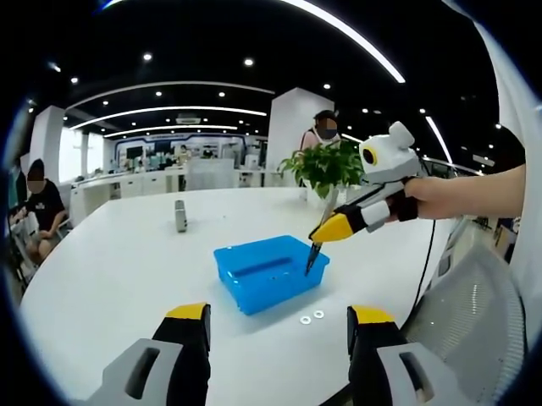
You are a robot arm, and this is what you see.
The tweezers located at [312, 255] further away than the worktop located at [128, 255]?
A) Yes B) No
B)

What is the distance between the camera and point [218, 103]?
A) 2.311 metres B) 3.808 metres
B)

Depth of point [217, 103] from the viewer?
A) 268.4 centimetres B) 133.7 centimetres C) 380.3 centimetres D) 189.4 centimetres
C)

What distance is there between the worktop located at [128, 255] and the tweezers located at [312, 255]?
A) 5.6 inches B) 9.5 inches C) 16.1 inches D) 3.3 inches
C)

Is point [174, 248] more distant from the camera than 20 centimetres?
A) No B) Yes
B)

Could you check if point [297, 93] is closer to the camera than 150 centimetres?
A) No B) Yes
A)

